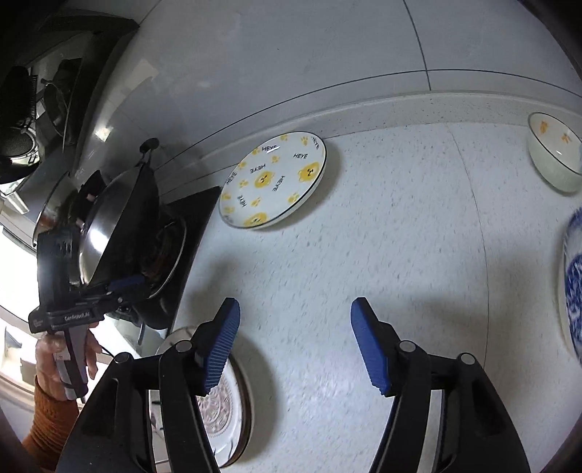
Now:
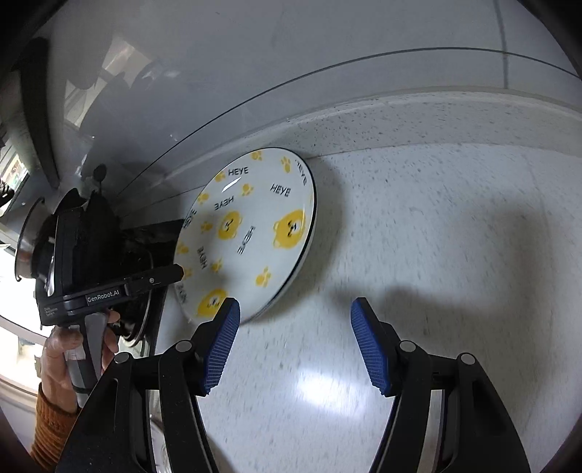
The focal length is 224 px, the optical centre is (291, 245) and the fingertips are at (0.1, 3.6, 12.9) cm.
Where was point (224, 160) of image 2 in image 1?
[257, 141]
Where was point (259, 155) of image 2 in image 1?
[286, 137]
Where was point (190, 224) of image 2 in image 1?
[232, 181]
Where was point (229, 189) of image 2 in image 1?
[262, 159]
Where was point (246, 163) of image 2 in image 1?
[276, 142]
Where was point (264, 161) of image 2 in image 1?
[289, 140]
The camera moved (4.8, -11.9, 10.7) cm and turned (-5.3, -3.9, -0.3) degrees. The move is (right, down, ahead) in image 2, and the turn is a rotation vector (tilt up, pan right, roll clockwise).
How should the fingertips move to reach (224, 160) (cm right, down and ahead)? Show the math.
Match in image 1: (257, 141)
Lens distortion: small
Without the rotation = (257, 141) rotated by (5.3, 3.9, 0.3) degrees = (272, 115)
Parallax in x = 272 − 224 = 48 px
Pixels from centre = 272 − 291 = -19 px
Depth = (focal length × move right − pixels from centre × move ahead) ÷ parallax = (224 × 4.8 − (-19) × 10.7) ÷ 48 = (1075.2 − (-203.3)) ÷ 48 = 1278.5 ÷ 48 = 26.6 cm
Right of the camera ≈ -8.7 cm
Down from the camera ≈ -11.0 cm
Offset = (right, down, depth) − fingertips = (-8.7, -11.0, 26.6) − (0.1, 3.6, 12.9) = (-8.8, -14.6, 13.7) cm
Between the fingers? no
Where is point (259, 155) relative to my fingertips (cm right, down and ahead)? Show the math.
Match in image 1: (286, 137)
Lens distortion: too large to triangulate
Depth ≈ 22.9 cm
Right of the camera ≈ -3.5 cm
Down from the camera ≈ -9.8 cm
Offset = (right, down, depth) − fingertips = (-3.5, -9.8, 22.9) − (0.1, 3.6, 12.9) = (-3.6, -13.4, 10.0) cm
Between the fingers? no
